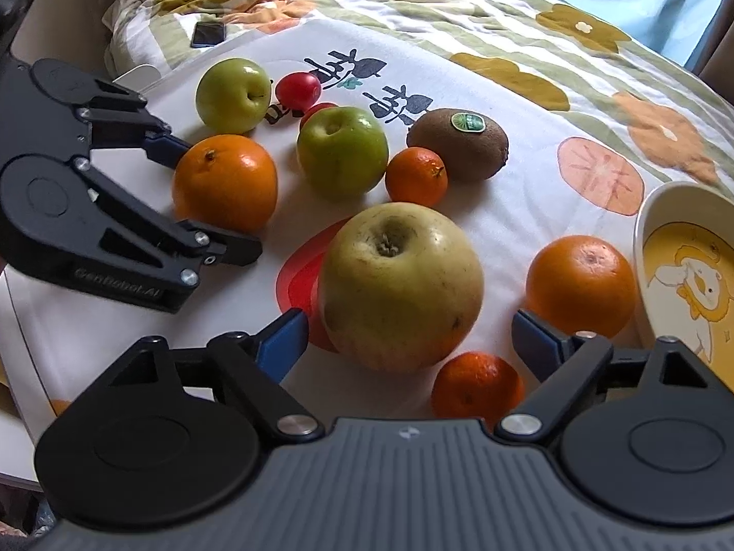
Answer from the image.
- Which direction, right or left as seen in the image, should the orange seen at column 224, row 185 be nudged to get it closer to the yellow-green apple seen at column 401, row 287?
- right
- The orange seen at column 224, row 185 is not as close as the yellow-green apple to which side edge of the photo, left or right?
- right
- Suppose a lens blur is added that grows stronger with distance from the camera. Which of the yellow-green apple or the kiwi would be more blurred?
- the kiwi
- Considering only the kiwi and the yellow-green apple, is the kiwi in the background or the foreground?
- the background
